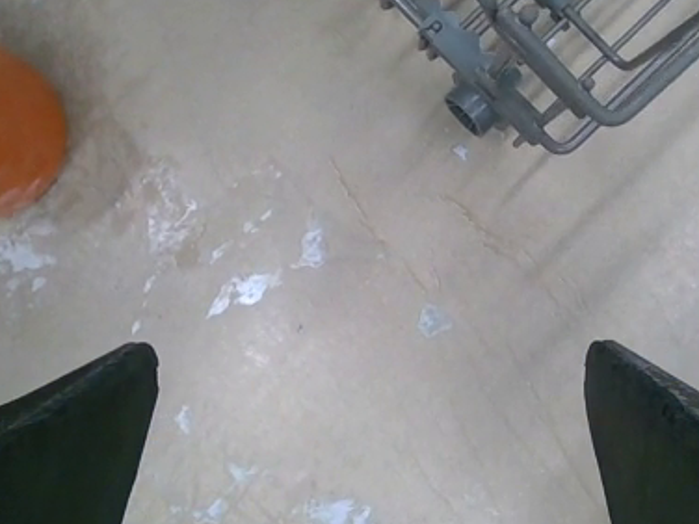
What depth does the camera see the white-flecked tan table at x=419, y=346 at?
~36.3cm
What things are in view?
grey wire rack, rounded orange object, tan surface, dark gripper fingers
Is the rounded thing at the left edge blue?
No, it is orange.
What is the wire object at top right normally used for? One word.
holding
